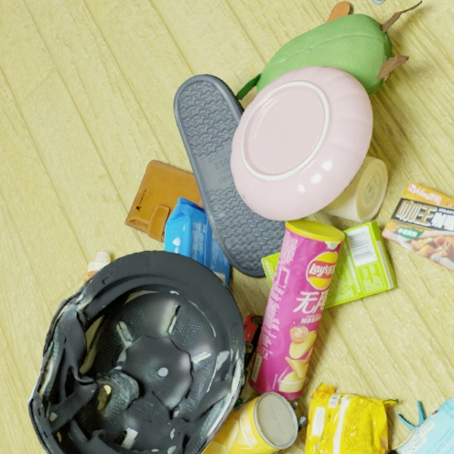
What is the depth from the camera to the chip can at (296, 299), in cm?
101.0
